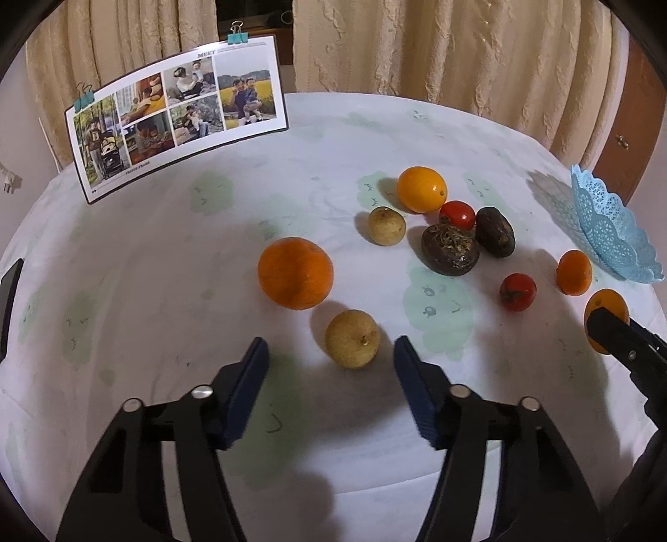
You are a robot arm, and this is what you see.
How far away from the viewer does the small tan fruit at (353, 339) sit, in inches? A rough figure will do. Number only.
4

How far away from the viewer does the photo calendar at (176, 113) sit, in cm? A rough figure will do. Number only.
22

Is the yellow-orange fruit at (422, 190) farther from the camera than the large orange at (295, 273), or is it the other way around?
yellow-orange fruit

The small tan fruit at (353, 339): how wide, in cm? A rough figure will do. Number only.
3

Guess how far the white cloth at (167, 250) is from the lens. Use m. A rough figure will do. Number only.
0.17

